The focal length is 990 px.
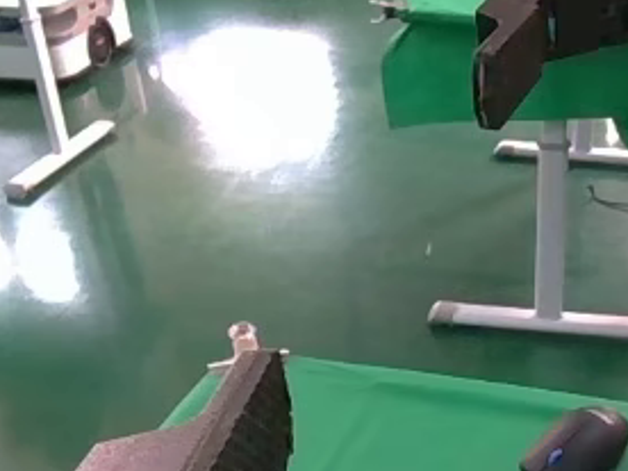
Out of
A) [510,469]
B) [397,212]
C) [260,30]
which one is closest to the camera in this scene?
[510,469]

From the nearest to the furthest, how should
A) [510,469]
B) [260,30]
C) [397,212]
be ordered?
1. [510,469]
2. [397,212]
3. [260,30]

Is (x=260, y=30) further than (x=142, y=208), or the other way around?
(x=260, y=30)

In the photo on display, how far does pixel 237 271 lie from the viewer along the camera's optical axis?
9.067 ft

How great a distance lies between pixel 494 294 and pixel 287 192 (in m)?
0.893

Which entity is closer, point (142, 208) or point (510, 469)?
point (510, 469)

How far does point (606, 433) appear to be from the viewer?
0.824 m

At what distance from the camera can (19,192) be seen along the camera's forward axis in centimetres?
325.3

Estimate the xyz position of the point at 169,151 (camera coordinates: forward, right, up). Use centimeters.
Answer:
(354.1, -45.3, 27.2)

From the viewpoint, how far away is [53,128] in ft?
11.511

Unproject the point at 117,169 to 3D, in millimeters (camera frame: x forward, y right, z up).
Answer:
(3430, -599, 202)

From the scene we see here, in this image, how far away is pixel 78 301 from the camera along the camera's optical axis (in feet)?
8.840

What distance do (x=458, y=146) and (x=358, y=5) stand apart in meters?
1.839

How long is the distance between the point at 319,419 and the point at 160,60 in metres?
3.649

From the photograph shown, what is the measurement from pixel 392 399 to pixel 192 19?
421.6 centimetres

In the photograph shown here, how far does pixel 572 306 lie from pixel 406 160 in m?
1.094

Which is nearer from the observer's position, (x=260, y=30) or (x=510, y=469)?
(x=510, y=469)

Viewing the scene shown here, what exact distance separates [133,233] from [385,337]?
929 millimetres

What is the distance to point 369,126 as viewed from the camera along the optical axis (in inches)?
144.04

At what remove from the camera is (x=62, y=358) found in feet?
8.060

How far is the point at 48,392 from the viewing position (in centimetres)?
233.7

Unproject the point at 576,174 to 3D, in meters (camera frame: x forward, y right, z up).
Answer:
(3.108, 0.838, 0.202)

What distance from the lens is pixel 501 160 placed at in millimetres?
3327
